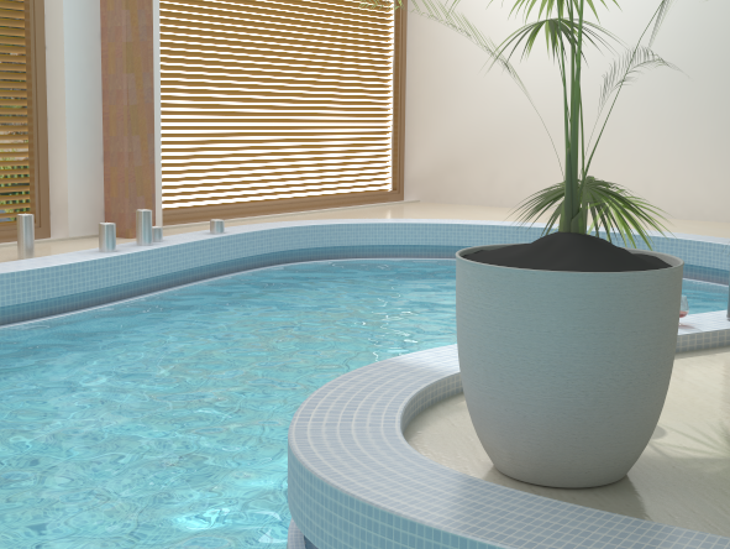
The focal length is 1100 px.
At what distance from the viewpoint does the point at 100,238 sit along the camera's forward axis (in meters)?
7.52

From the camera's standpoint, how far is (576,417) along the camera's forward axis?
9.77 feet

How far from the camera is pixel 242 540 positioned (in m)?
3.39

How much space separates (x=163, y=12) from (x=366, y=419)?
7465 millimetres

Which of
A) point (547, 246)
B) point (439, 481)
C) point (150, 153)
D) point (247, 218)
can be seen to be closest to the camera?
point (439, 481)

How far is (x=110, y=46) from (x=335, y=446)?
646 cm

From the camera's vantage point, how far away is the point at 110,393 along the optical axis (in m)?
5.12

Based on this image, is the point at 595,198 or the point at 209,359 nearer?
the point at 595,198

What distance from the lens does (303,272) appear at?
29.7 ft

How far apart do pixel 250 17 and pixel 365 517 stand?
907 cm

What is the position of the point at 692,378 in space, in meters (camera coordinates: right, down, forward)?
(1.34, 0.43, 4.46)

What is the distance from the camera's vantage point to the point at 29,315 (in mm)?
6881

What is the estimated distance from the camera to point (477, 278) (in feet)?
10.0

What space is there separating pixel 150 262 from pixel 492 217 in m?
4.65

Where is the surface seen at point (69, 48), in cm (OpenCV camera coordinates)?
(-234, -179, 871)

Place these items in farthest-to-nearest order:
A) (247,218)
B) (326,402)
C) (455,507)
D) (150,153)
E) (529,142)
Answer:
(529,142)
(247,218)
(150,153)
(326,402)
(455,507)

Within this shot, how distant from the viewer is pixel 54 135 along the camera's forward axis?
8845 millimetres

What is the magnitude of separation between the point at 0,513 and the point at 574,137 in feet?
7.18

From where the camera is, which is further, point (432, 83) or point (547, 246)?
point (432, 83)

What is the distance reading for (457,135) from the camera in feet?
42.1

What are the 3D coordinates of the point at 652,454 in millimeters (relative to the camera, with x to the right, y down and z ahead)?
(910, 568, 3452)

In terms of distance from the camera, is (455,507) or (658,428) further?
(658,428)

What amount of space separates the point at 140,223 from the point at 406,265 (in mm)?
2611
